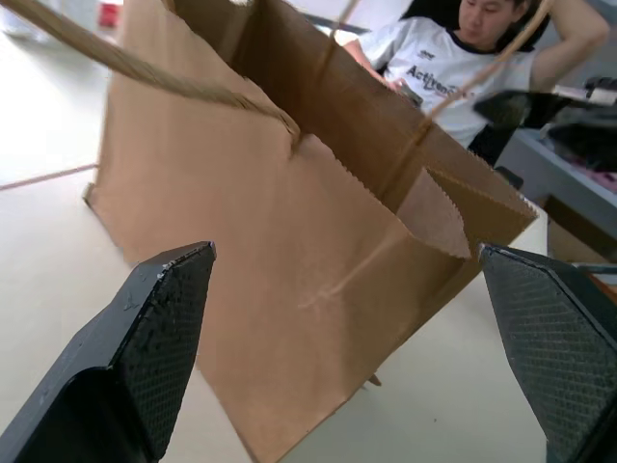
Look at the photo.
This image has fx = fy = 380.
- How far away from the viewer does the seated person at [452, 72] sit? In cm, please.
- 103.3 cm.
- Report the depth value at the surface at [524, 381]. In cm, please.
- 8.0 cm.
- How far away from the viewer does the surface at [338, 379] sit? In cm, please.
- 15.1 cm.
